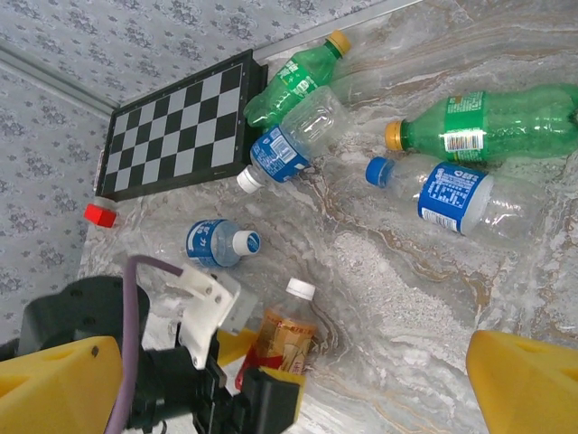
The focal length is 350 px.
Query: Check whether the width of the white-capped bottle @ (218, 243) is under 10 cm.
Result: yes
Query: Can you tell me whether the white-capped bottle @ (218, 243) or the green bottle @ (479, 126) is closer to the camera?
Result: the green bottle
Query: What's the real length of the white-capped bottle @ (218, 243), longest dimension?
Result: 9.6 cm
